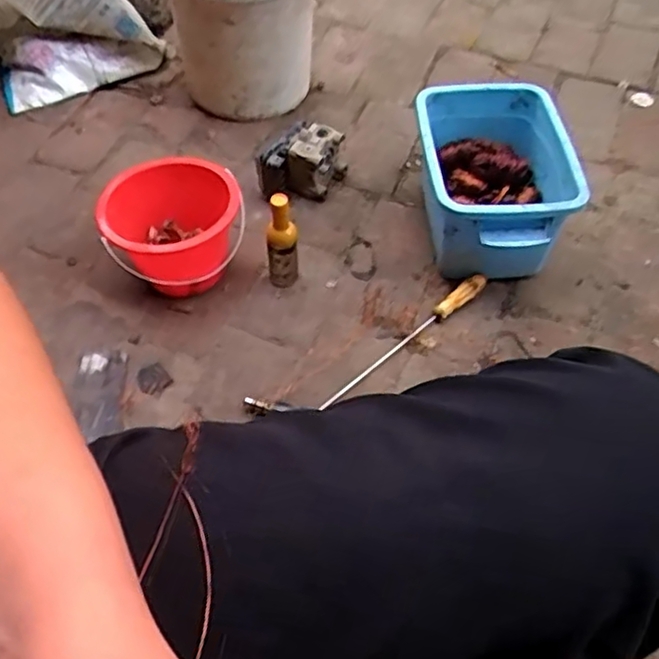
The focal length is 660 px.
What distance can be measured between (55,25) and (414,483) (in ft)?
4.194

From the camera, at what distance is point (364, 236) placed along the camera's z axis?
3.371 ft

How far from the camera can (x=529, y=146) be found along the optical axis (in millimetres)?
955

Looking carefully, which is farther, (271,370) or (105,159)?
(105,159)

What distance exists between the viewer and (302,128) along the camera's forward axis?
107.8cm

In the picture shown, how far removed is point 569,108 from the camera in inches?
43.45

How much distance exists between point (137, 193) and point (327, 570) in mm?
777

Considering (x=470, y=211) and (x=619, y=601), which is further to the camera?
(x=470, y=211)

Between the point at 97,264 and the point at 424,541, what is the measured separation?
2.757 ft

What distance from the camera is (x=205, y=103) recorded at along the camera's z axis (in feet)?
4.155

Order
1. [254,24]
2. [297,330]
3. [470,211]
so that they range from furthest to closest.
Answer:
[254,24] → [297,330] → [470,211]

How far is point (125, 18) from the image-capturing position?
4.080 ft

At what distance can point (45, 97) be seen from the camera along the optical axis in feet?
4.156

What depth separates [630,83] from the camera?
1.177 metres

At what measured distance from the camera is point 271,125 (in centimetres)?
124.5

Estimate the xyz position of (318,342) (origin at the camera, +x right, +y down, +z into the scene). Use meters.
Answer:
(-0.015, 0.019, 0.914)

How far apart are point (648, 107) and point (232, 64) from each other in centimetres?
71.2

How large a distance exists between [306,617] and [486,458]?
107mm

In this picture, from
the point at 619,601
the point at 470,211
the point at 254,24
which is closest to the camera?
the point at 619,601

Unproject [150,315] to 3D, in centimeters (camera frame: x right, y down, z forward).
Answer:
(-25.4, -2.0, 94.0)

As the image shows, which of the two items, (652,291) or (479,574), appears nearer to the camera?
(479,574)

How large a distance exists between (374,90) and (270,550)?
114.9 centimetres

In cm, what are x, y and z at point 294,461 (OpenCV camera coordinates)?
(-1.7, 6.3, 31.6)
